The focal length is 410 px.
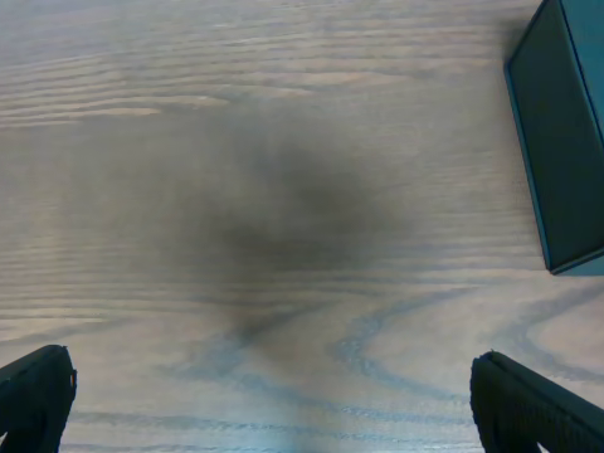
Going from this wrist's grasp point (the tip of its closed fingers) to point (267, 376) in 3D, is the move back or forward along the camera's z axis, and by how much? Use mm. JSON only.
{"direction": "forward", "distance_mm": 183}

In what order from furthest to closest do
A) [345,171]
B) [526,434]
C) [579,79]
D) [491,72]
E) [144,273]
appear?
[491,72] → [345,171] → [144,273] → [579,79] → [526,434]

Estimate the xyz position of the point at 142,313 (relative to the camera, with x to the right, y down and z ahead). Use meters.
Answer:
(-0.118, 0.065, 0.295)

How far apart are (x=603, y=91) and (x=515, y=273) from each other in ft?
0.408

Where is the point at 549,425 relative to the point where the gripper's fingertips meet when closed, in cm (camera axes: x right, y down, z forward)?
(5.0, 0.0, -2.2)

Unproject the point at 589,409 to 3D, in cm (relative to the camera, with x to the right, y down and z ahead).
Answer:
(4.7, 3.0, 7.0)

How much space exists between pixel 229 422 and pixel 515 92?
1.091 ft

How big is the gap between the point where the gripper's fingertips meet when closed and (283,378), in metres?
0.195

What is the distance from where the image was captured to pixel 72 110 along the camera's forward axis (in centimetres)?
36.1

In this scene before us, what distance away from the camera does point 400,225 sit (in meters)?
0.312

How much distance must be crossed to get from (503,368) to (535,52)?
11.68 inches

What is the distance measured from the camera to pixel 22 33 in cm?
39.7

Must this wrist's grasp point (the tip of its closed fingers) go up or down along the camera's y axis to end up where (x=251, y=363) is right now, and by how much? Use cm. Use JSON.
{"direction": "down", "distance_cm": 6.1}

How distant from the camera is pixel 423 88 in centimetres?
35.3

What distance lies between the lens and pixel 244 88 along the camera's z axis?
14.17 inches

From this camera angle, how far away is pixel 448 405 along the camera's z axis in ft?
0.882

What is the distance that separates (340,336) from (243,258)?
90 mm

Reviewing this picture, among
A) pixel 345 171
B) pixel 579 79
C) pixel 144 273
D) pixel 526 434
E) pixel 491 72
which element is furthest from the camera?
pixel 491 72

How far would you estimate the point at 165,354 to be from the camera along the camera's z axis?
28.5 cm

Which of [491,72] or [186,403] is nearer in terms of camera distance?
[186,403]

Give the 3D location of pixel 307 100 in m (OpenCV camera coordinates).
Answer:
(0.004, -0.109, 0.353)

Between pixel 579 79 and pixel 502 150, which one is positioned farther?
pixel 502 150

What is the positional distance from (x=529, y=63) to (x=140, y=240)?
0.325m

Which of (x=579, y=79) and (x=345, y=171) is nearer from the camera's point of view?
(x=579, y=79)

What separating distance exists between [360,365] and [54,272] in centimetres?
24.3

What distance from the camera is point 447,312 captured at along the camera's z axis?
0.948 feet

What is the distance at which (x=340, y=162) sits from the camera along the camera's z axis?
331 millimetres
